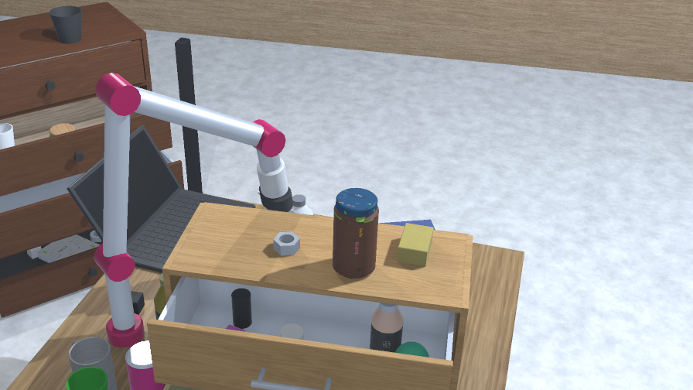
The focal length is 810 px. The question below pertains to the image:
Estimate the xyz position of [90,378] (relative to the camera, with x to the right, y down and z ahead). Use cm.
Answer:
(-43.4, 31.0, 137.2)

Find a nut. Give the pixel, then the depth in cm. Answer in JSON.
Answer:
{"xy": [286, 243], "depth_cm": 132.9}

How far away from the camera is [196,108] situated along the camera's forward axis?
140.7cm

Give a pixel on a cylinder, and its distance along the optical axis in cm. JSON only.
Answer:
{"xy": [241, 308], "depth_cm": 135.5}

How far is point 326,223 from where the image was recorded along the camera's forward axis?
1.42 metres

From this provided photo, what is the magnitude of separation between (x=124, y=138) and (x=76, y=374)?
0.40 meters

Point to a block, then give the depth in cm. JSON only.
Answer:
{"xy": [414, 244], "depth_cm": 131.9}

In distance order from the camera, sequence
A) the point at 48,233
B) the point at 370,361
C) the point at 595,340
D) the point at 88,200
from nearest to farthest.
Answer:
1. the point at 370,361
2. the point at 88,200
3. the point at 48,233
4. the point at 595,340

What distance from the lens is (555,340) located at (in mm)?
2515

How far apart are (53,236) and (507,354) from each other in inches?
54.74

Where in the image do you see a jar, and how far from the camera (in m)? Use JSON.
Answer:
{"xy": [355, 233], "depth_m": 1.234}

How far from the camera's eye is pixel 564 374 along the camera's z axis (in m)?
2.39

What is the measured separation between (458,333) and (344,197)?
0.911 ft

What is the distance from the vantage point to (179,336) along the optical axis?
1.21 metres

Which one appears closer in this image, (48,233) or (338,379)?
(338,379)

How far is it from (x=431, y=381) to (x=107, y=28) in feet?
5.71

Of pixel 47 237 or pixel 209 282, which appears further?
pixel 47 237

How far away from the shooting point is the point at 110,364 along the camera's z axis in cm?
140.3

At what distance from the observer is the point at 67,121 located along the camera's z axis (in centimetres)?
259.0

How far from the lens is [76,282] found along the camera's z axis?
2.60 meters

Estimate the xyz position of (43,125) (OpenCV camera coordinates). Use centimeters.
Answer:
(-95.4, -21.8, 254.9)
